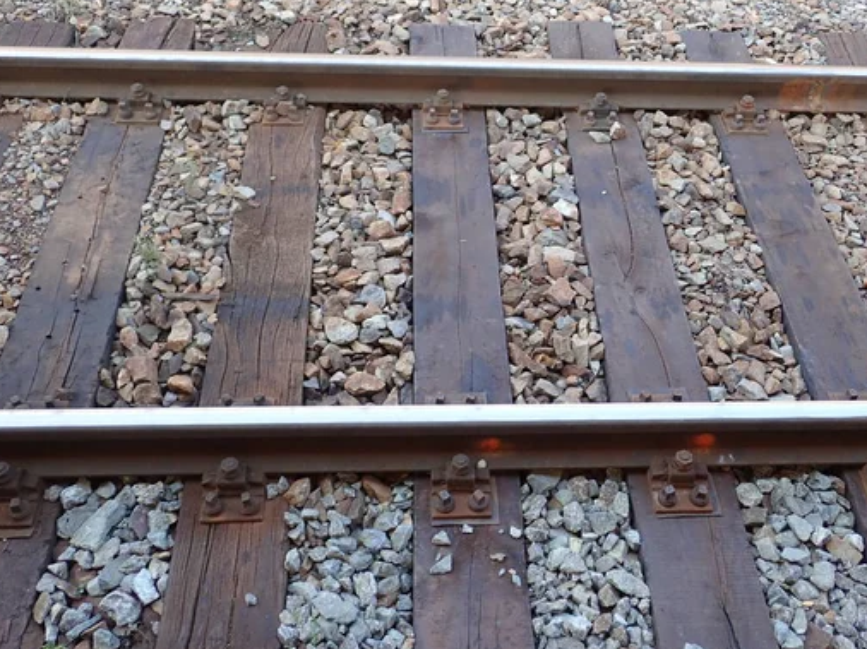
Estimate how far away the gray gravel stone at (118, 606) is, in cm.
244.1
